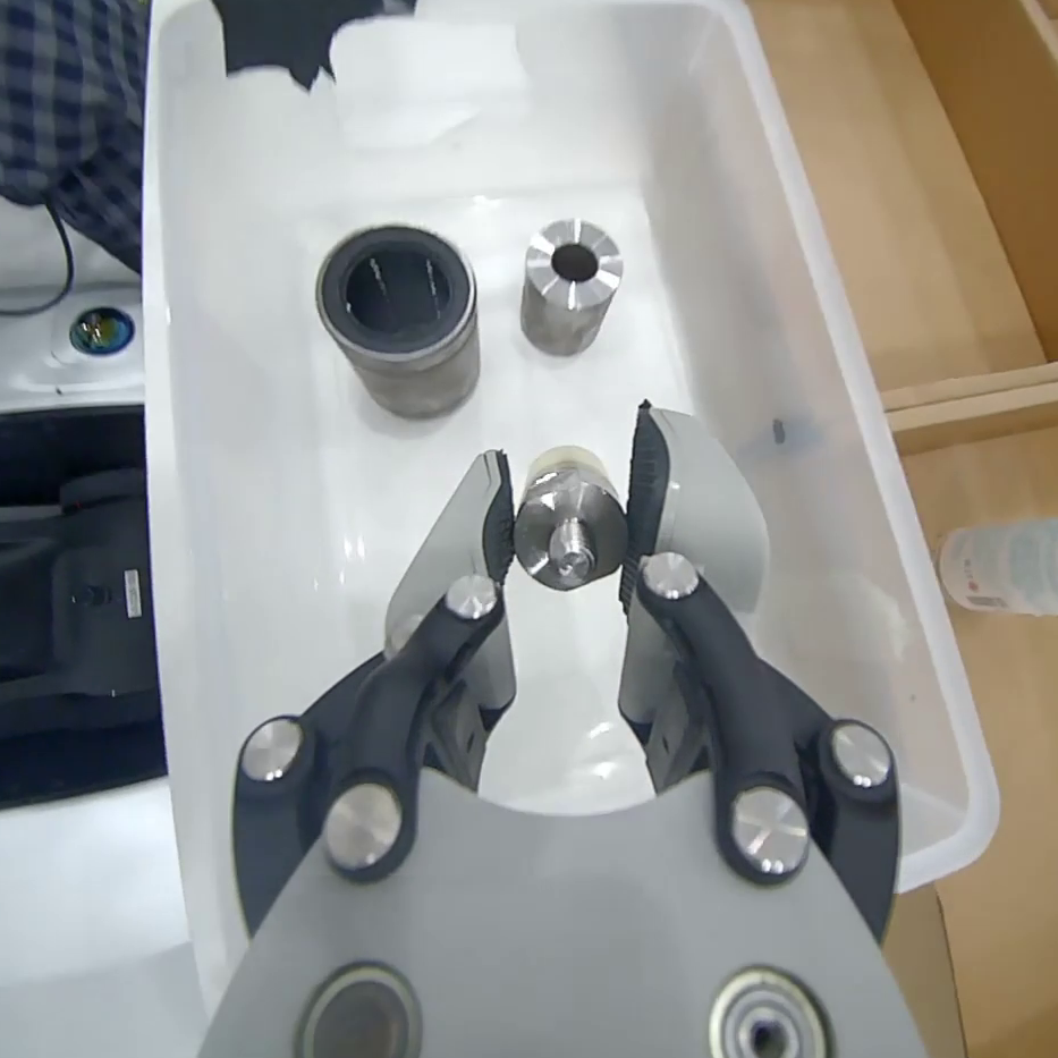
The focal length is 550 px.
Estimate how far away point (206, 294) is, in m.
0.167
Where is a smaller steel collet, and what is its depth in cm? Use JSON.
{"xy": [572, 287], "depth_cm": 20.7}
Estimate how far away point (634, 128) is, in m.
0.244
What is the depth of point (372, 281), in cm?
19.0
